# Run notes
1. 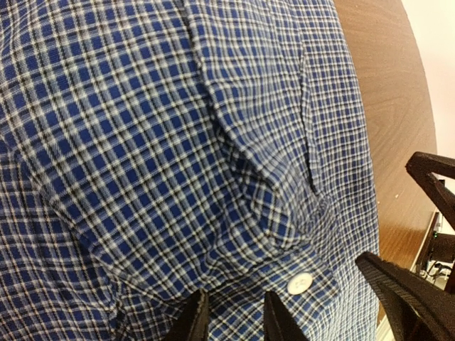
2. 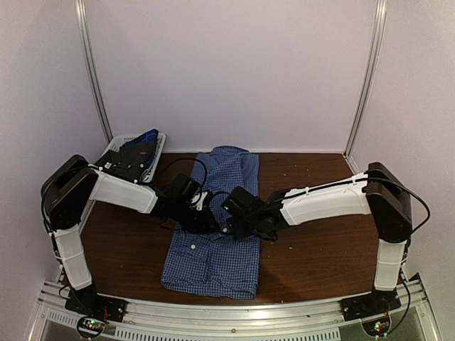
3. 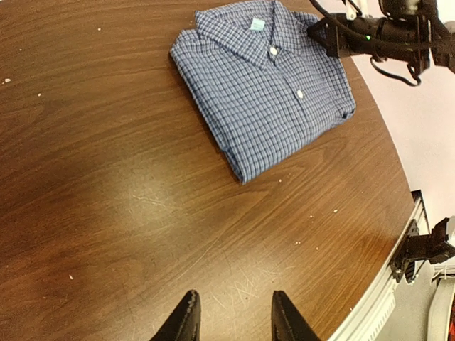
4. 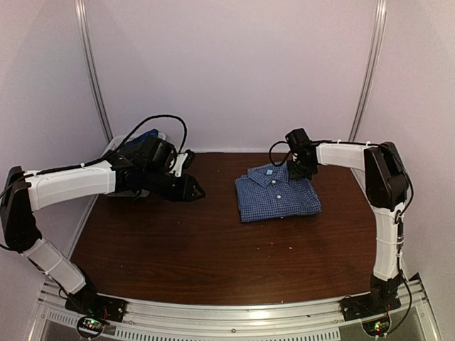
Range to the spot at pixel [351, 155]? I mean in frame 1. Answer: 14.5 cm.
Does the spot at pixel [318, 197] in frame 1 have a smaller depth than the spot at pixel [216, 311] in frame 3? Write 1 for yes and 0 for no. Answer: 1
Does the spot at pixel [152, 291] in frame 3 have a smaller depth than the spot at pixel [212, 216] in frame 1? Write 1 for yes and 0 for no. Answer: 0
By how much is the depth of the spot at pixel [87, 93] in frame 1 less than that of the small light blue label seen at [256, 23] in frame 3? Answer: 25.7 cm.
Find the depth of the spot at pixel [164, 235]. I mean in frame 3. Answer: 24.1 cm.
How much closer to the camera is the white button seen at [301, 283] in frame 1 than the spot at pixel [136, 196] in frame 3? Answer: 13.5 cm.
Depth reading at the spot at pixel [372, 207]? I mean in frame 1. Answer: 15.7 cm.
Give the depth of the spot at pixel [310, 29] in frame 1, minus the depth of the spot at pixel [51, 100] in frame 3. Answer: -8.1 cm.
